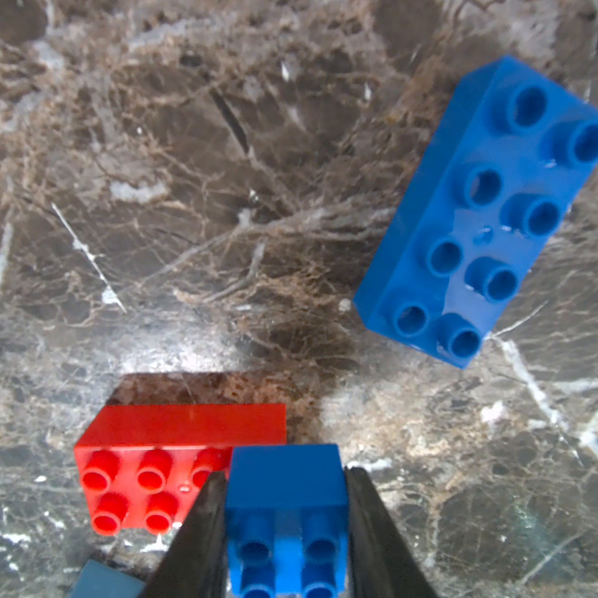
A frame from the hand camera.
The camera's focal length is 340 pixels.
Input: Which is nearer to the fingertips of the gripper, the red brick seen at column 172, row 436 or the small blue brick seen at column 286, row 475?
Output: small blue brick
